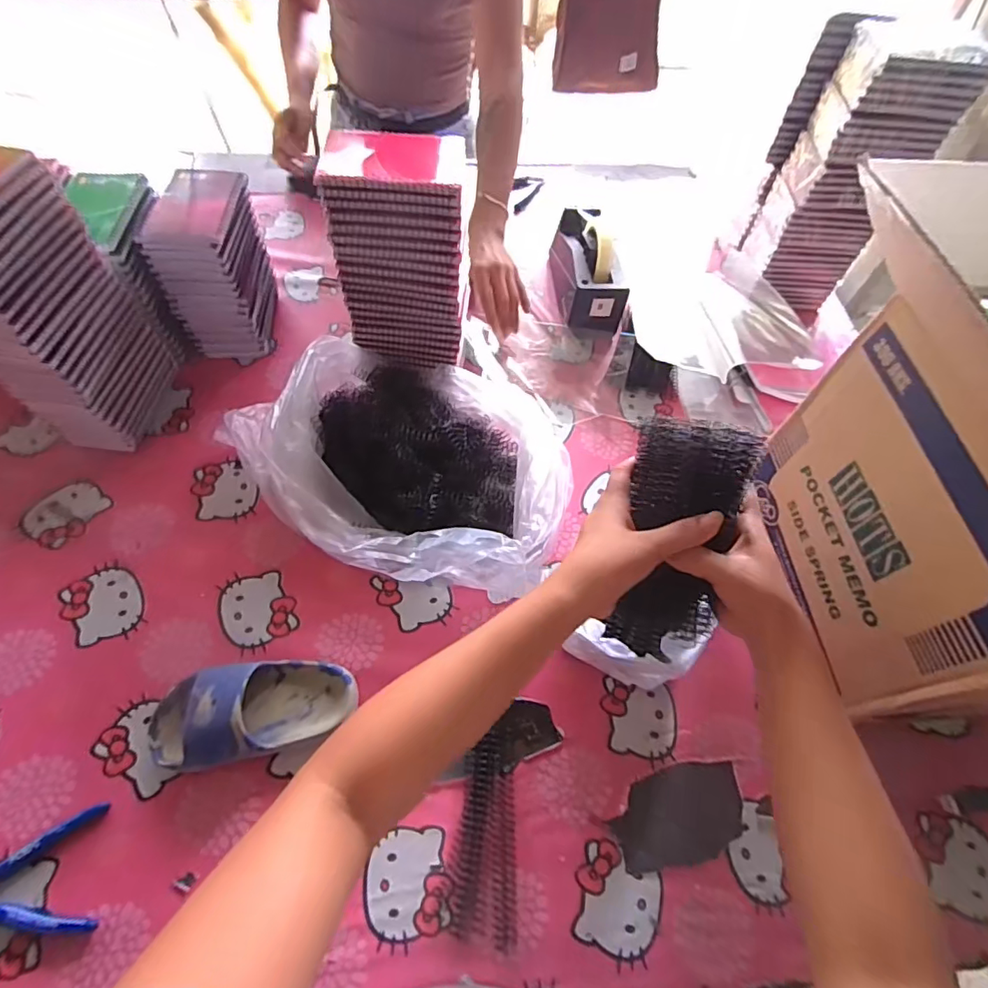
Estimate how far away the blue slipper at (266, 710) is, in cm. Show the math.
Opposite edges: (148, 732), (357, 683)
True size parallel to the image plane ~ 19.4 cm
Apparent size = sqrt((357 - 148)**2 + (732 - 683)**2) = 215 px
Focal length ~ 530 px
Depth = focal length * true size / apparent size = 530 * 19.4 / 215 = 47.8 cm
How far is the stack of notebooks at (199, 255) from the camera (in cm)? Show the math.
Opposite edges: (187, 168), (243, 364)
True size parallel to the image plane ~ 26.2 cm
Apparent size = sqrt((243 - 187)**2 + (364 - 168)**2) = 204 px
Depth = focal length * true size / apparent size = 530 * 26.2 / 204 = 68.1 cm
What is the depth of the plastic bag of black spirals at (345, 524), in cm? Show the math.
Opposite edges: (223, 419), (566, 509)
True size parallel to the image plane ~ 40.5 cm
Apparent size = sqrt((566 - 223)**2 + (509 - 419)**2) = 355 px
Depth = focal length * true size / apparent size = 530 * 40.5 / 355 = 60.5 cm
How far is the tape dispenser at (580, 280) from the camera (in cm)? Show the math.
Opposite edges: (573, 208), (600, 334)
True size parallel to the image plane ~ 19.3 cm
Apparent size = sqrt((600 - 573)**2 + (334 - 208)**2) = 129 px
Depth = focal length * true size / apparent size = 530 * 19.3 / 129 = 79.3 cm
